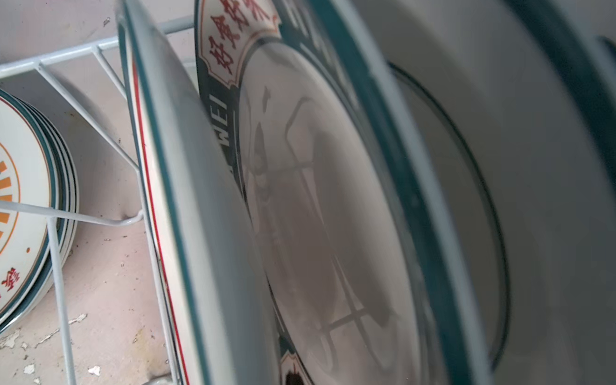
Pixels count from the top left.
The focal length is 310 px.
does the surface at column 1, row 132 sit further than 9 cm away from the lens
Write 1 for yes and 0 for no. 1
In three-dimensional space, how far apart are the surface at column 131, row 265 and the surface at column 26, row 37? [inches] 8.4 in
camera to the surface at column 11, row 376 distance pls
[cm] 19.9 cm
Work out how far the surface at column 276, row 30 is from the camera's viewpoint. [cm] 6.7 cm
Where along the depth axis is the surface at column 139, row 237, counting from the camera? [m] 0.230 m
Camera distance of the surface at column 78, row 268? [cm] 22.0 cm
